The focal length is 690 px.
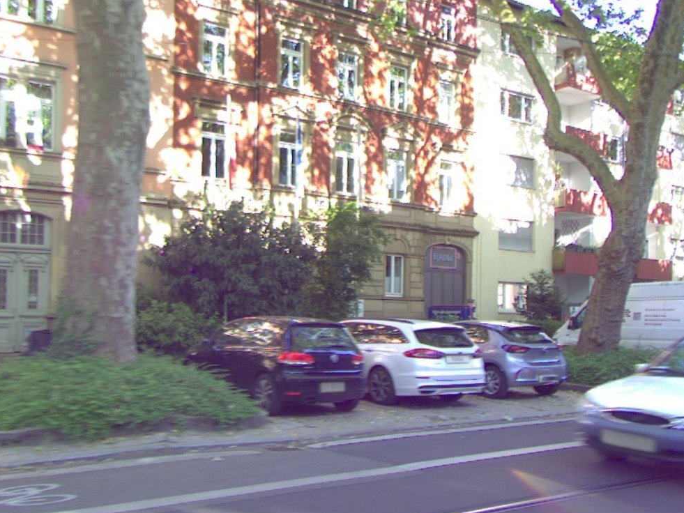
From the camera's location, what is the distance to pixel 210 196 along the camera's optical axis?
22781 mm

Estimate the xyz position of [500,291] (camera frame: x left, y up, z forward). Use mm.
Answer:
(-6896, -1552, 31791)

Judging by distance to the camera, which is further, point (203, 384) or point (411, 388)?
point (411, 388)

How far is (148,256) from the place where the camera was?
1991 centimetres

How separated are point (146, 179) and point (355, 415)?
1366 cm

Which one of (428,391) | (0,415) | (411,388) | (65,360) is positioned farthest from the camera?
(428,391)

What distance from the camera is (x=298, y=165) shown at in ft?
71.4

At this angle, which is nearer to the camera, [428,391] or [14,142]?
[428,391]

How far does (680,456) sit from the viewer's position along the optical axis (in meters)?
7.54

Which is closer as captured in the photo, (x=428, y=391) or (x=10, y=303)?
(x=428, y=391)

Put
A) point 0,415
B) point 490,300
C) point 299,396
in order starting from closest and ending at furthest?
point 0,415 → point 299,396 → point 490,300

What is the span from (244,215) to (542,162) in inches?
742

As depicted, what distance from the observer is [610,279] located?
54.0ft

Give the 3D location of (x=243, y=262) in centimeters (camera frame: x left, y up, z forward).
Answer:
(283, -15, 1940)

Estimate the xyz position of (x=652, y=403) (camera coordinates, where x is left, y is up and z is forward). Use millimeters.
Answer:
(-2927, -1368, 6959)

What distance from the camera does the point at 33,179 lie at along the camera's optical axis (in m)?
18.5

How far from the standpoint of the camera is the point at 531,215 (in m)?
33.0

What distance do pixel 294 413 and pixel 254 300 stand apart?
9635 millimetres

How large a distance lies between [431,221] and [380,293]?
4108mm

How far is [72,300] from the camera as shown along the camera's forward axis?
30.4ft

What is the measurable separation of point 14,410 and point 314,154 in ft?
62.0

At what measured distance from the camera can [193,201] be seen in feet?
73.1

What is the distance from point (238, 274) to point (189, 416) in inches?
427
